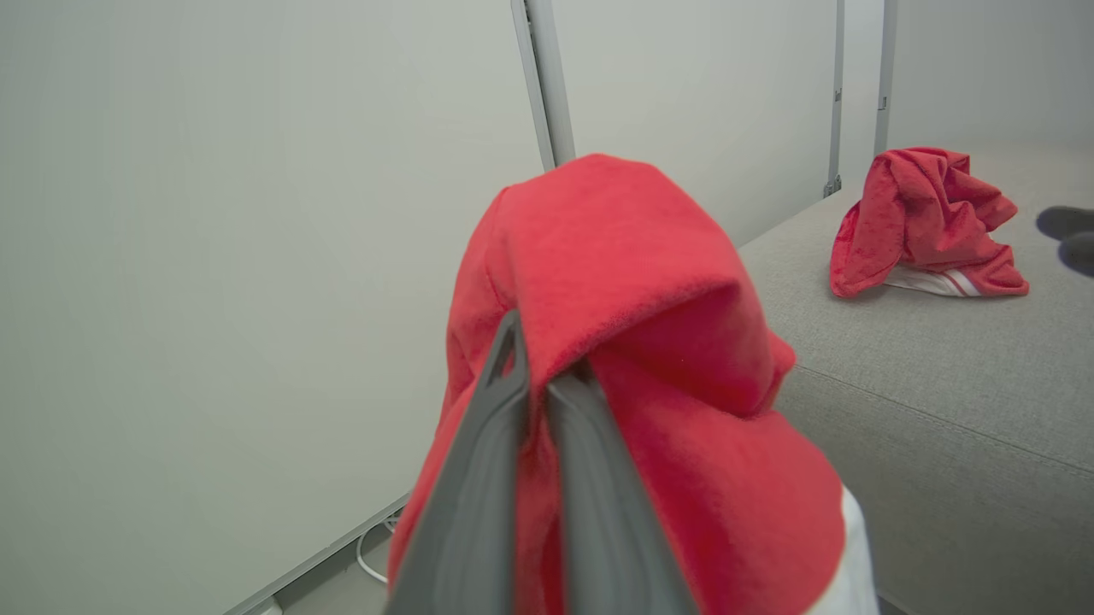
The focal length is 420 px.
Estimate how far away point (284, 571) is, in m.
0.63
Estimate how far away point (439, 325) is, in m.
0.69
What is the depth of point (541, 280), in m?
0.09
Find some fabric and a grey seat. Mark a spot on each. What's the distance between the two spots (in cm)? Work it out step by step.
Fabric: pixel (913, 240), depth ≈ 41.7 cm
Grey seat: pixel (940, 385), depth ≈ 34.7 cm
Gap across the image ≈ 13.9 cm
Depth gap = 41.7 − 34.7 = 7.0 cm
Distance = √(gap across the image² + depth gap²) = √(13.9² + 7.0²) = 15.6 cm
